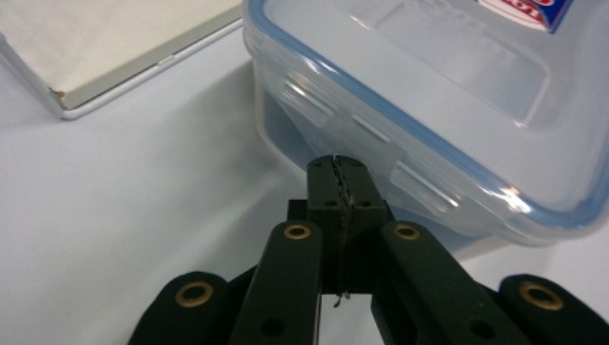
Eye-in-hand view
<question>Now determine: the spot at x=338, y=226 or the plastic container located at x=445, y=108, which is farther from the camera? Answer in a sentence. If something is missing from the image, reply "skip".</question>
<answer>The plastic container located at x=445, y=108 is further away.</answer>
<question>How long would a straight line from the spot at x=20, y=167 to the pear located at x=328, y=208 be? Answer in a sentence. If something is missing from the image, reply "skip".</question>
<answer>skip</answer>
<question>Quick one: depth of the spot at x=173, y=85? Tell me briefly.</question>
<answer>Depth: 16 cm.</answer>
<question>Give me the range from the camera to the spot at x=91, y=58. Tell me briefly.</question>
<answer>About 15 cm from the camera.</answer>
